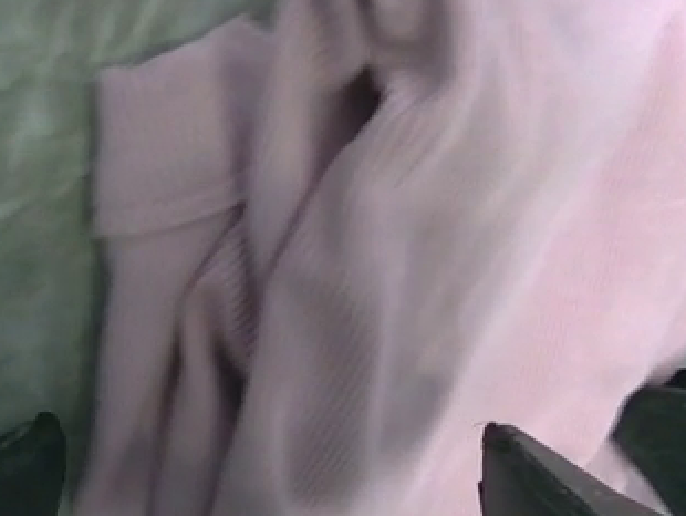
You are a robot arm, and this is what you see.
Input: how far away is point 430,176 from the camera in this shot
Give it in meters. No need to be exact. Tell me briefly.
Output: About 0.14 metres.
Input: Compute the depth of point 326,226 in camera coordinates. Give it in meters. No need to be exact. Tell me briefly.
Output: 0.14 metres, roughly.
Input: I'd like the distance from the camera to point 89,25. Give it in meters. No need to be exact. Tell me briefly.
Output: About 0.13 metres from the camera.
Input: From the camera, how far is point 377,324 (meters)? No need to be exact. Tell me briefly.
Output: Roughly 0.14 metres from the viewpoint.
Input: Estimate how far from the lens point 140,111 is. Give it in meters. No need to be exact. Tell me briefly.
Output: Approximately 0.14 metres.
